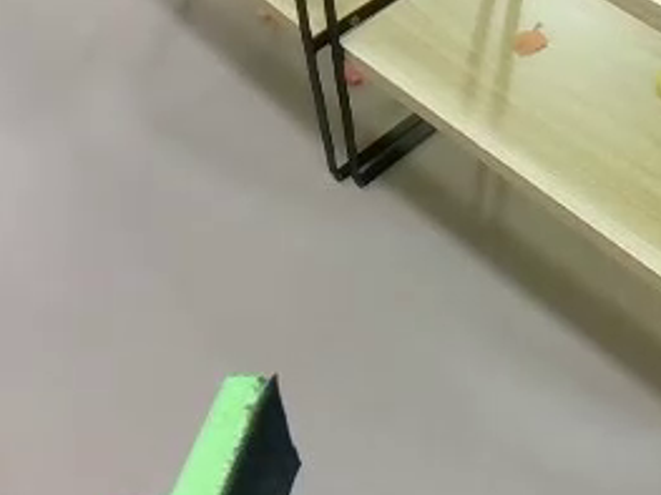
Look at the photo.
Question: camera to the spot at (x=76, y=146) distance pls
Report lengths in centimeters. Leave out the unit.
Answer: 81.5

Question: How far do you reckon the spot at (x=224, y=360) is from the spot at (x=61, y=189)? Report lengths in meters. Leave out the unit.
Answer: 0.237

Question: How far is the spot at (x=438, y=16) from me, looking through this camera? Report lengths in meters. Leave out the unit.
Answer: 0.624

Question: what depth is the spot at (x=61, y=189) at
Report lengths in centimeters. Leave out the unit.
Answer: 78.9

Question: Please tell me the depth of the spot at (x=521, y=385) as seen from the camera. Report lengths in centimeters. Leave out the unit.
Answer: 63.1

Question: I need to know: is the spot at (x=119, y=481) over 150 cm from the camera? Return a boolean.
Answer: false

